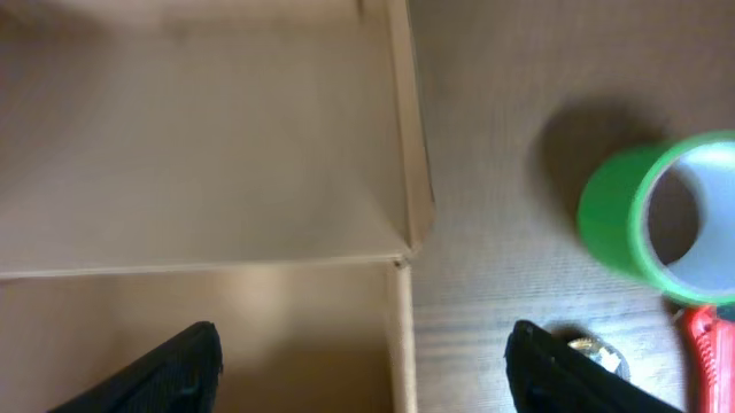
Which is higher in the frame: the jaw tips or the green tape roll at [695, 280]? the green tape roll at [695, 280]
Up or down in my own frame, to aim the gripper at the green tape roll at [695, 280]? down
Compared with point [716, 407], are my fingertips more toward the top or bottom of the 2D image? top
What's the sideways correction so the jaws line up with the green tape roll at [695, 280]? right 18.9 centimeters
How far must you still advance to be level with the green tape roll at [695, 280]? 10.3 centimeters
